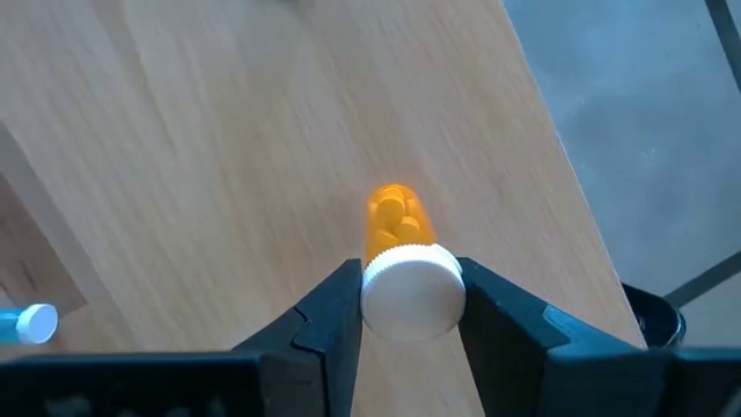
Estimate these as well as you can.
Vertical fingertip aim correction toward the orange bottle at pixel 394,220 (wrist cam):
up
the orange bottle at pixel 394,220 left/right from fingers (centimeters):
0.5 to the left
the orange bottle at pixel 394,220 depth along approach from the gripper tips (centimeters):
1.3
